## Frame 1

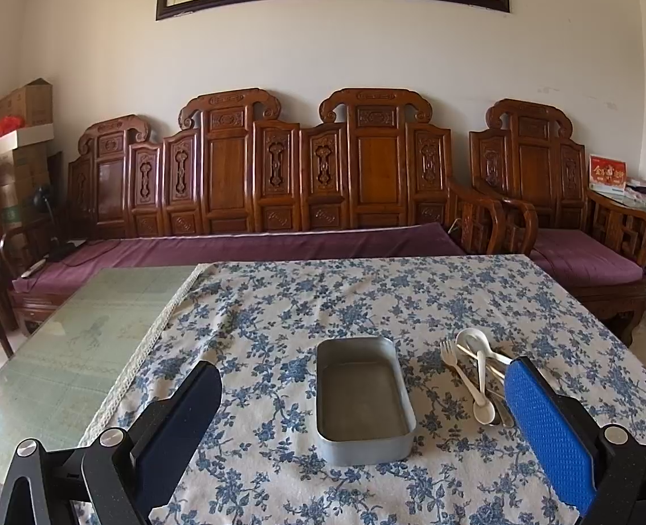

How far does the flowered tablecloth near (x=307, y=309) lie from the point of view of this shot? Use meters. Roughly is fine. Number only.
0.8
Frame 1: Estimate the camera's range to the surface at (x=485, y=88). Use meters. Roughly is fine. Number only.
1.5
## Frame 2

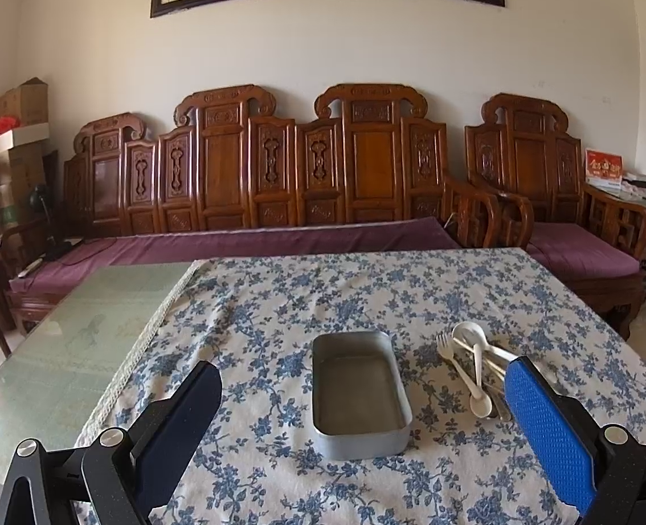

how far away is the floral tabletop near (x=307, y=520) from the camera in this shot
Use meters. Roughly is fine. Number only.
0.3
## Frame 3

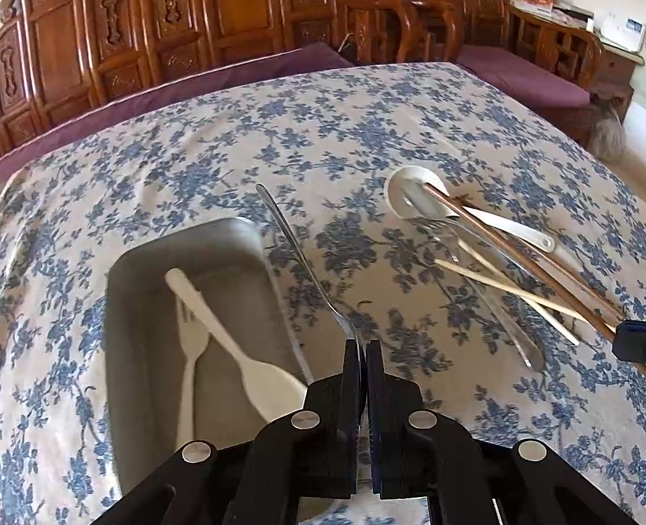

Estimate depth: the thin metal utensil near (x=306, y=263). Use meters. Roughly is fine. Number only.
0.3
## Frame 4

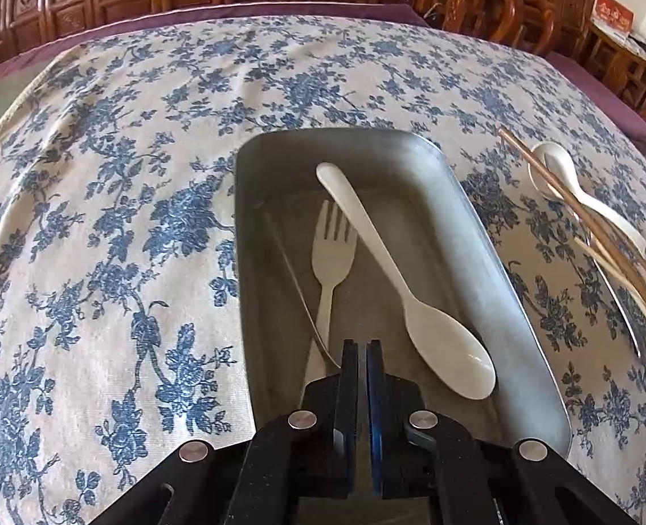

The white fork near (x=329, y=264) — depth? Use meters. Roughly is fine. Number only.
0.2
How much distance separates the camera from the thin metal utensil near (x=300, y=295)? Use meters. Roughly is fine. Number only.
0.2
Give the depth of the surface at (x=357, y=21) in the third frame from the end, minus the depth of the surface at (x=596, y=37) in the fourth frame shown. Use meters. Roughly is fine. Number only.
0.5
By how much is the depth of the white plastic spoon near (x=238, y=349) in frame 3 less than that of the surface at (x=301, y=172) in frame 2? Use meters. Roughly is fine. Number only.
1.3
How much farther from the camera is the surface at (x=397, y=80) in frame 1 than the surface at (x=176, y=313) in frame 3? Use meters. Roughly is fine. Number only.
1.2
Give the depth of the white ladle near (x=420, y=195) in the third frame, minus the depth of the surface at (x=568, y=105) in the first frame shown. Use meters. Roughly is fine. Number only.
-1.1
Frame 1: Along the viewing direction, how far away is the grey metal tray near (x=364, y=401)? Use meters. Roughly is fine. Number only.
0.5
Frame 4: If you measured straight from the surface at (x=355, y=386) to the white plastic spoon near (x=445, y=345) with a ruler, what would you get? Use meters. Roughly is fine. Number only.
0.1
